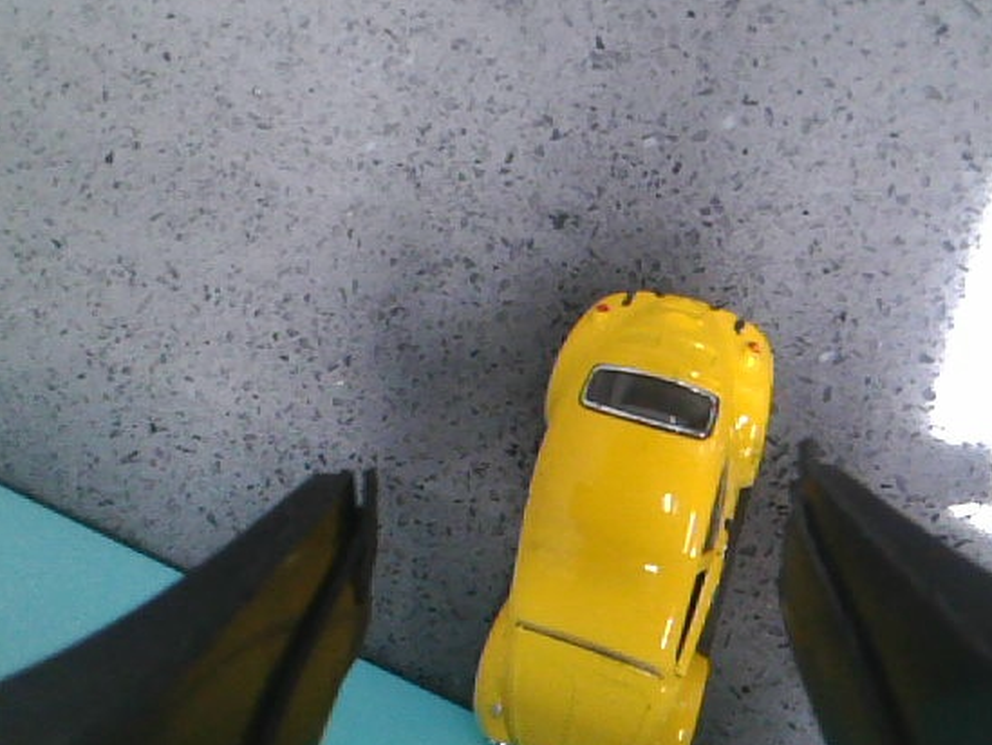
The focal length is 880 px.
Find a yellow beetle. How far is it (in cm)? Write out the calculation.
Position in the image: (593, 666)
Opposite edges: (525, 512), (723, 561)
Apparent size = sqrt((723 - 525)^2 + (561 - 512)^2) = 204 px
Physical size: about 4.1 cm
Depth = focal length * physical size / apparent size = 880 * 4.1 / 204 = 17.7 cm
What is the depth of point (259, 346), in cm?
23.4
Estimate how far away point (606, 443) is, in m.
0.170
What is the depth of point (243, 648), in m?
0.080
